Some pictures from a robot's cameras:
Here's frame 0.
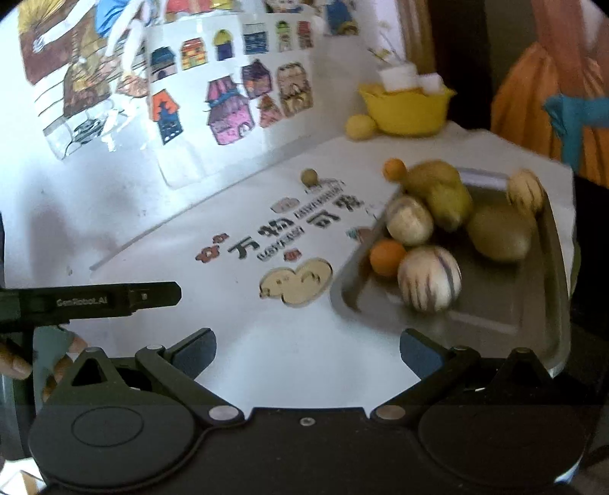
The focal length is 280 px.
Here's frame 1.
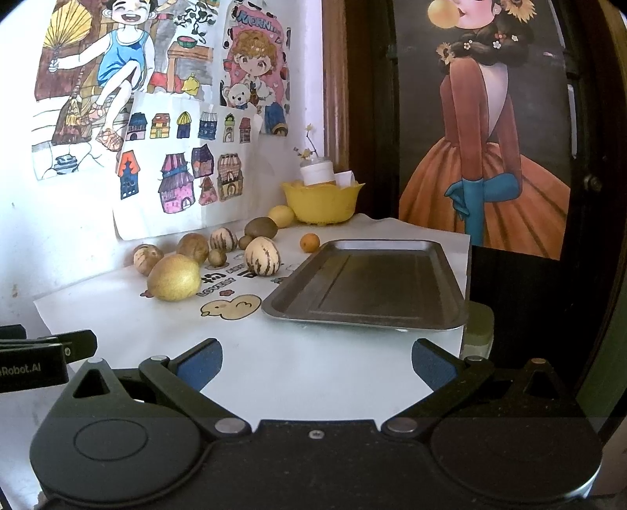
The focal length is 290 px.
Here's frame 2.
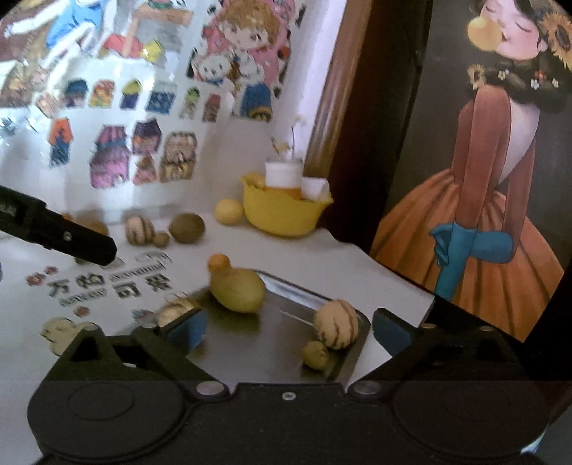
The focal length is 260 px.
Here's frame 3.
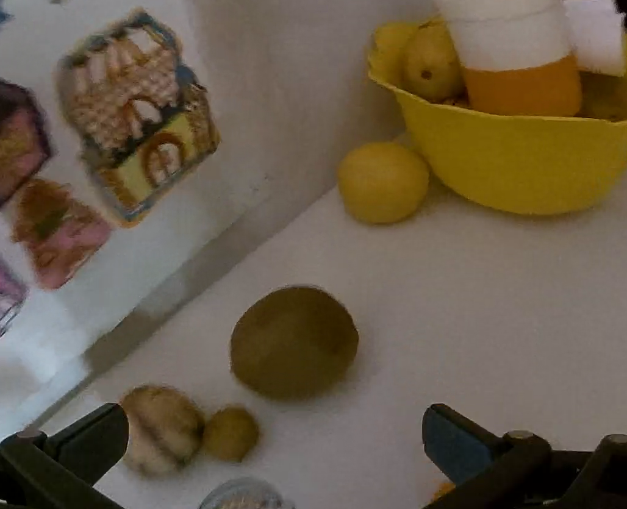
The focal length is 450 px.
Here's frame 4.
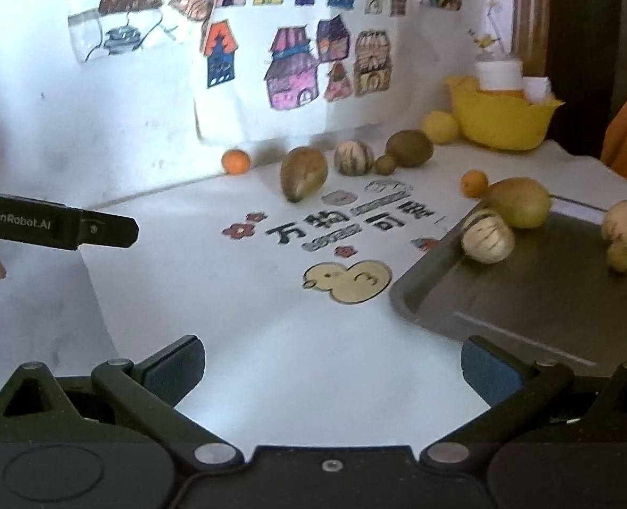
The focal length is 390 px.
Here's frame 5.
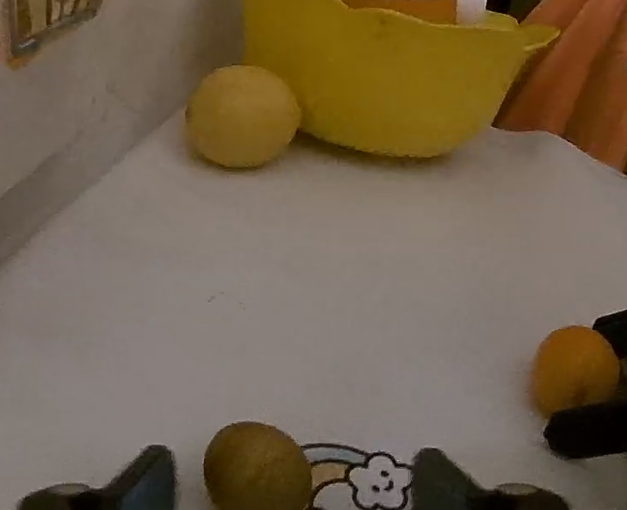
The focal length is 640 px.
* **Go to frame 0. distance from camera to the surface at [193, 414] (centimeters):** 5
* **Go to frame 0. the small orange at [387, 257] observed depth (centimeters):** 24
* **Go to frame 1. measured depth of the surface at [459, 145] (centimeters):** 81
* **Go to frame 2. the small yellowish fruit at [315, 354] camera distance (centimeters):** 25
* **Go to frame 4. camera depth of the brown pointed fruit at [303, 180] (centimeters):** 42
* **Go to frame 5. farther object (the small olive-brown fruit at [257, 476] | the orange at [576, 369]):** orange
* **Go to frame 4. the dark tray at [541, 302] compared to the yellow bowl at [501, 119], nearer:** dark tray
